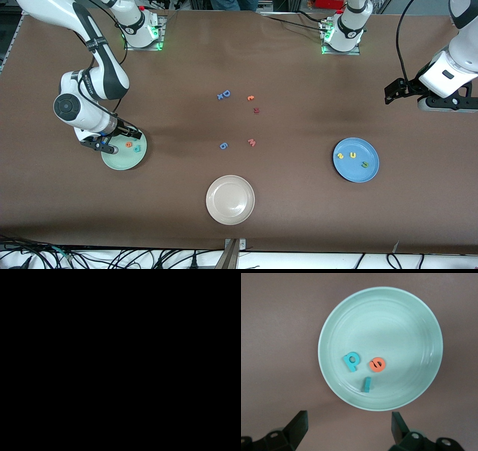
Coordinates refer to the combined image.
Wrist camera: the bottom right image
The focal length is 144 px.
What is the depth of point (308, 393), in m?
0.27
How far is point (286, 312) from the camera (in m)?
0.23
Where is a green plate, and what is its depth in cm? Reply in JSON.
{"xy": [400, 328], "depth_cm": 23.9}
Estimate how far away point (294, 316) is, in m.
0.23
